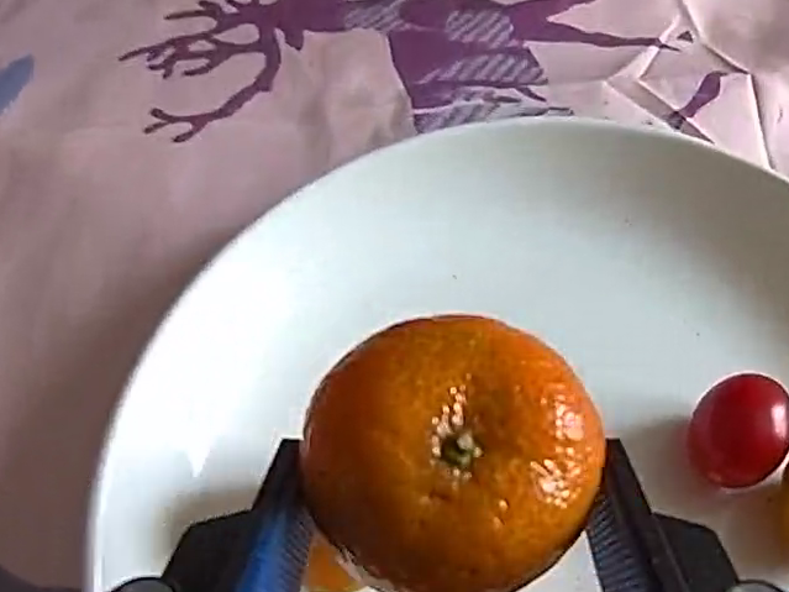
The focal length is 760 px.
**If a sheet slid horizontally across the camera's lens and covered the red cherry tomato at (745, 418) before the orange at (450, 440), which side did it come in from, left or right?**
right

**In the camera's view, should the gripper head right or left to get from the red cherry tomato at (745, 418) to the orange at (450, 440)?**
left

